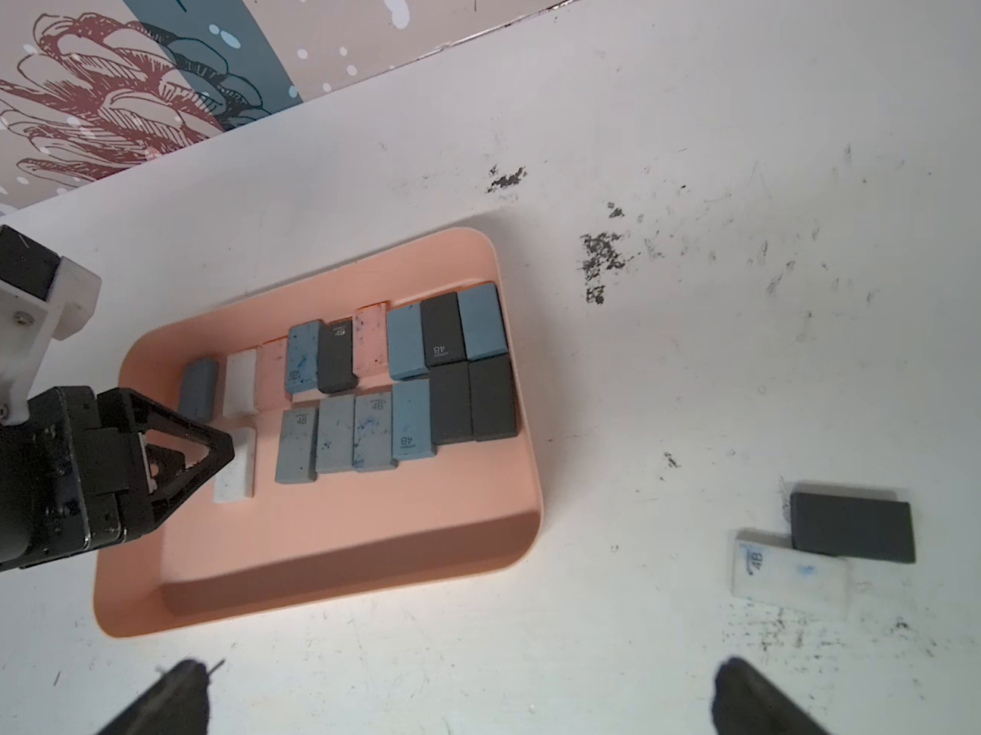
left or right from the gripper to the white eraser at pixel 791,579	Right.
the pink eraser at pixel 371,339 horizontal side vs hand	Left.
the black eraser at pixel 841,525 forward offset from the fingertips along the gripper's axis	5 inches.
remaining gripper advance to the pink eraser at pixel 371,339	10 inches.
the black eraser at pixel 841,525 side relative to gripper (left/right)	Right.
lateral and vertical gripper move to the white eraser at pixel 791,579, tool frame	Right by 6 inches; down by 3 inches.
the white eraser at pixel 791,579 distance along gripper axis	4 inches.
